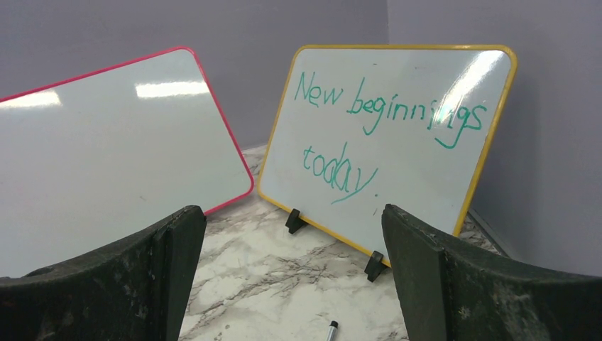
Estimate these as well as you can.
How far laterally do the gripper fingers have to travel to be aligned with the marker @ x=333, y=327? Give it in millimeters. 42 mm to the right
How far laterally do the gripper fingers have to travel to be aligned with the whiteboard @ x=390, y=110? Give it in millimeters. 123 mm to the right
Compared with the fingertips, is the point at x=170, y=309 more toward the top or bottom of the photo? bottom
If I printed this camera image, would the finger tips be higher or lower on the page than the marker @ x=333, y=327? higher
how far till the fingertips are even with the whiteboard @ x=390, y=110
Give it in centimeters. 24.7 cm
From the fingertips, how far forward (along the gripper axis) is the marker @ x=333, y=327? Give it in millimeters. 13 mm
